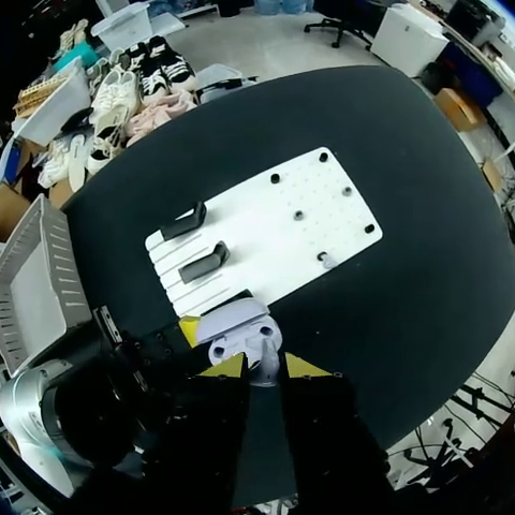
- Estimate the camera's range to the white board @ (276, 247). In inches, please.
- 11.2 inches.
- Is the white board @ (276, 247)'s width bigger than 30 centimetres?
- No.
